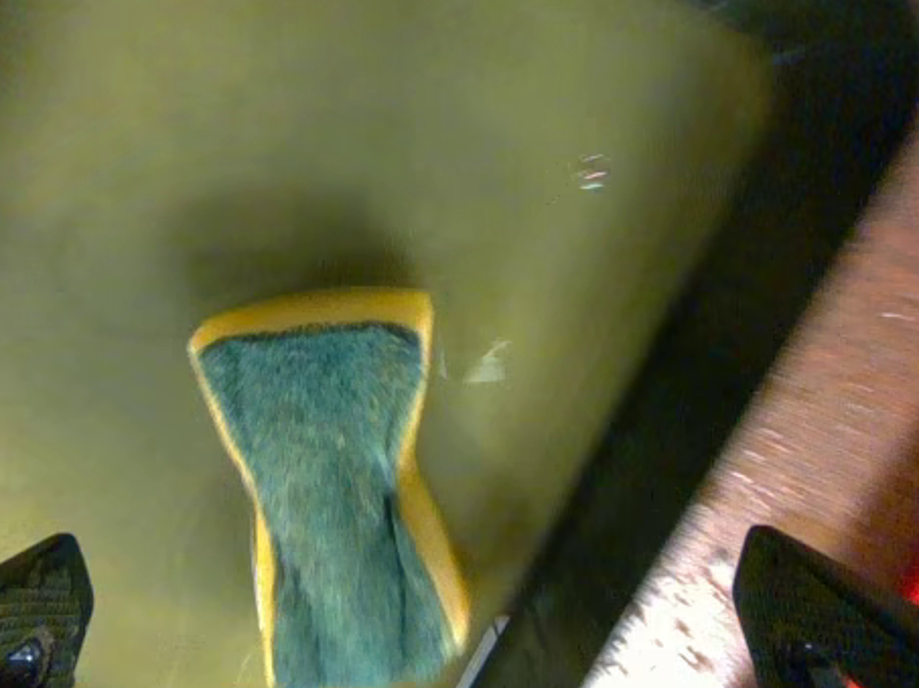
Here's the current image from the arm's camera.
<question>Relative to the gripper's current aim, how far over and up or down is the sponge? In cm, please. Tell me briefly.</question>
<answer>Depth aside, aligning with the sponge needs a move of 2.2cm left and 0.6cm up.</answer>
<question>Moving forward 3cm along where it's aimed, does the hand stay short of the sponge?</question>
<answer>yes</answer>
